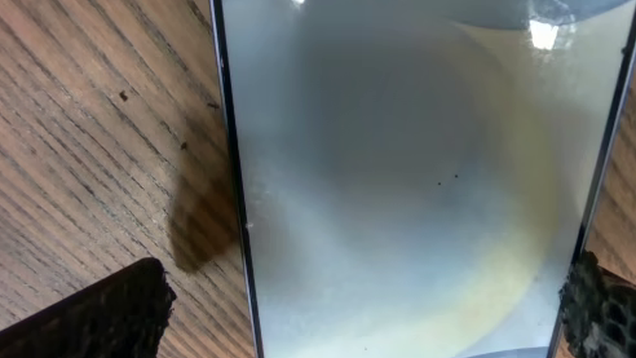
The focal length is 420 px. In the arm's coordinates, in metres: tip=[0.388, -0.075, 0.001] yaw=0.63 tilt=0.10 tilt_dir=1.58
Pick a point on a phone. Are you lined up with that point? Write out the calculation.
Phone: at (428, 22)
Where the gripper would land: (368, 272)
Error right in the image: about 0.010 m
Error up in the image: about 0.057 m
Image right, in the arm's axes = (cos(yaw), sin(yaw)) = (cos(0.63), sin(0.63)) = (0.808, 0.589)
Image up, in the arm's axes = (-sin(yaw), cos(yaw)) = (-0.589, 0.808)
Move = error right * image right + error up * image up = 0.010 * (0.808, 0.589) + 0.057 * (-0.589, 0.808) = (-0.025, 0.052) m
Goal = tip + move = (0.388, -0.075) + (-0.025, 0.052) = (0.363, -0.023) m
Distance to move = sqrt((-0.025)^2 + 0.052^2) = 0.058 m
Lined up (within 0.02 m)? 0.058 >= 0.02, so no
